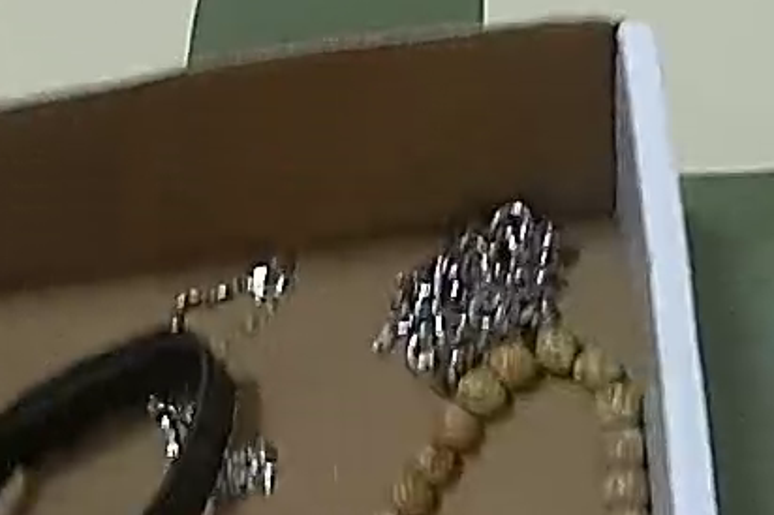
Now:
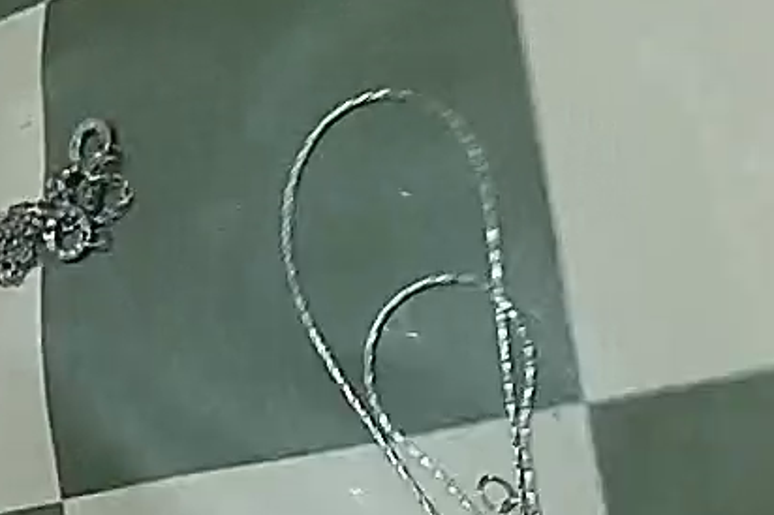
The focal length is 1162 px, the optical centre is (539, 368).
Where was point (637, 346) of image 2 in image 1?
out of view
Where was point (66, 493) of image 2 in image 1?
out of view
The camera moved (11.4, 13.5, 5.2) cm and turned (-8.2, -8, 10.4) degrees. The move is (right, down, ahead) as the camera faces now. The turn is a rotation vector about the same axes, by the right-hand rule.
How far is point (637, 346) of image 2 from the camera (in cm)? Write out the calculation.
Match in image 1: out of view, so can't triangulate
Depth by eye: about 13.4 cm
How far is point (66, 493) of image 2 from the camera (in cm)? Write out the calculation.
Match in image 1: out of view, so can't triangulate
Depth by eye: about 15.1 cm
